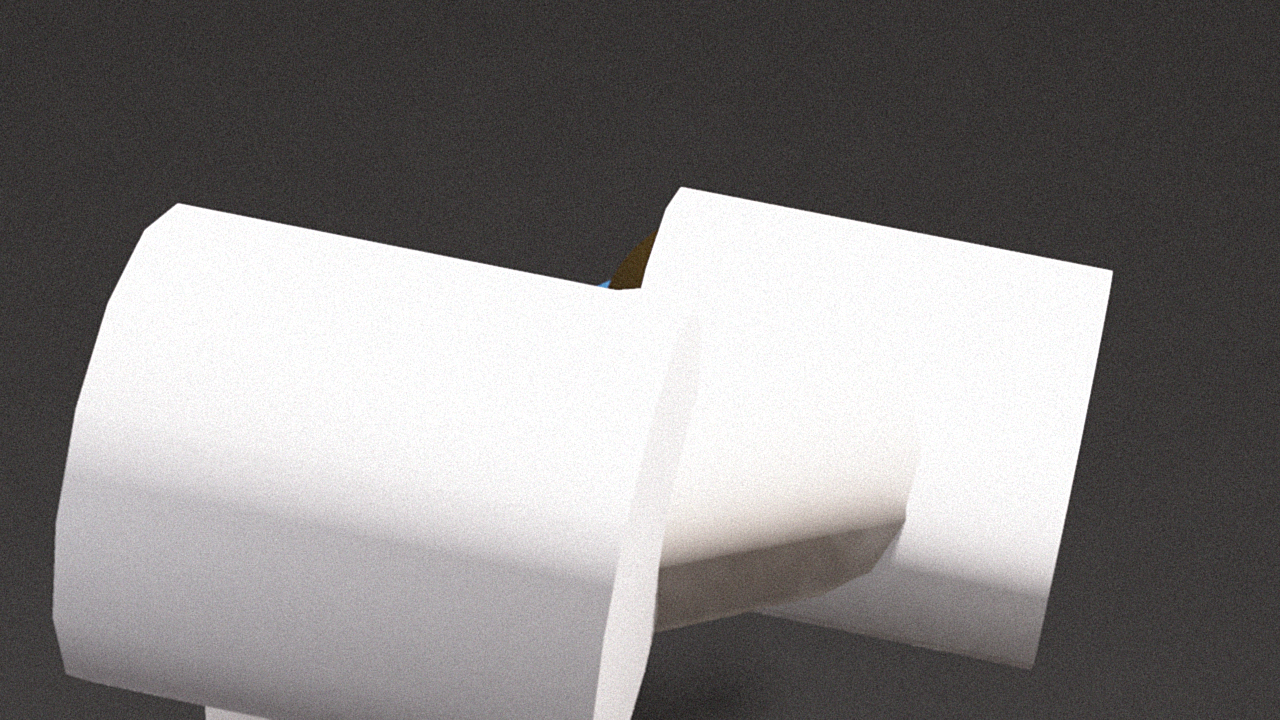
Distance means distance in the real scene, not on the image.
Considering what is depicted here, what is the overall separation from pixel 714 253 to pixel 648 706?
2.027ft

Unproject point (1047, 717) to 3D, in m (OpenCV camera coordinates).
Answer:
(0.177, 0.155, 1.534)

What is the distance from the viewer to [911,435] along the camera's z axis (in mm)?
905

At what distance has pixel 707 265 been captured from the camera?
92.8 centimetres

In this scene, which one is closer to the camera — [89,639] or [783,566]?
[89,639]

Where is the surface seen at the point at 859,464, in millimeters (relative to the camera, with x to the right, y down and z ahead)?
(55, 26, 883)

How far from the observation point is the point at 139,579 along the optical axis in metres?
0.750

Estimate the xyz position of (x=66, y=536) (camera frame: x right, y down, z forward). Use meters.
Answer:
(-0.121, 0.037, 0.748)

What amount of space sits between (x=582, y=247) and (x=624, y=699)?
0.953m

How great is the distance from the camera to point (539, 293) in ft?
2.534

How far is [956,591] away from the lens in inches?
36.21

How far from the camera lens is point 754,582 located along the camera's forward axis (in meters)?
0.867

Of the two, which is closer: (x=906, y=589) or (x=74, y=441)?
(x=74, y=441)

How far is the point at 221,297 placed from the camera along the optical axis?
757 millimetres

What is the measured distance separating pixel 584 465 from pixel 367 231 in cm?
101.5

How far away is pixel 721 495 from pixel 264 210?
0.944m

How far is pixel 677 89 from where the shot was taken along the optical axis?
1840 mm

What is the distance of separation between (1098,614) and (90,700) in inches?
17.56

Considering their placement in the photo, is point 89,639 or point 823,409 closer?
point 89,639

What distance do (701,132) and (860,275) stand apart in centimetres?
89.1

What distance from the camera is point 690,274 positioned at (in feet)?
3.035
